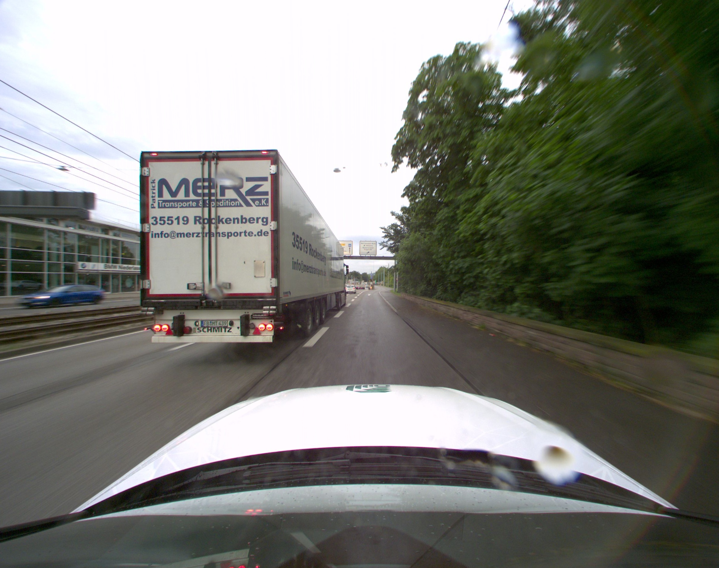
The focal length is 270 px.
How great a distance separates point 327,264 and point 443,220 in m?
5.61

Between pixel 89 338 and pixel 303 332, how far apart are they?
20.3 ft

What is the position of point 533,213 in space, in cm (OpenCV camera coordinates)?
(330, -131, 524)

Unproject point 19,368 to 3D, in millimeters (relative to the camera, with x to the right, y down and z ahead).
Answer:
(-6511, 1597, 5083)

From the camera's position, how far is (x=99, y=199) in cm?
421

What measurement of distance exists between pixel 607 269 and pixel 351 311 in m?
11.7

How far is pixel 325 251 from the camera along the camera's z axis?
10615 millimetres

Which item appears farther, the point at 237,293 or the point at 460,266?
the point at 460,266

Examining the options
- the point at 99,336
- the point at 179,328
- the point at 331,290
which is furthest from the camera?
the point at 331,290

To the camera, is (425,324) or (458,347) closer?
(458,347)

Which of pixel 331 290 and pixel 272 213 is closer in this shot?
pixel 272 213

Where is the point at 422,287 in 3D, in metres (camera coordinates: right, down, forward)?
(4.12, 0.33, 19.21)

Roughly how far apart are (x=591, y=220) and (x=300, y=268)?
5922 millimetres

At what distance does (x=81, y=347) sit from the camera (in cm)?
672

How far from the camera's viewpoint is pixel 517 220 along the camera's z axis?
6.30 meters

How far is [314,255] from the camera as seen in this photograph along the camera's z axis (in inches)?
327

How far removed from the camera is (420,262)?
1835 centimetres

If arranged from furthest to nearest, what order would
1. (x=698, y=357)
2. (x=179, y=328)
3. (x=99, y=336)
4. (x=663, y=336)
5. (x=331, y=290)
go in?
(x=331, y=290) → (x=99, y=336) → (x=663, y=336) → (x=179, y=328) → (x=698, y=357)

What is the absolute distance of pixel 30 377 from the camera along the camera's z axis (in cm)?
461

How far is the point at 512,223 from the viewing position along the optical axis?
268 inches

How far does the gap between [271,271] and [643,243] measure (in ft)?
19.5

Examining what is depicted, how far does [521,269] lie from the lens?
8.34 meters

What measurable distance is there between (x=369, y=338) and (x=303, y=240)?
3.18 metres
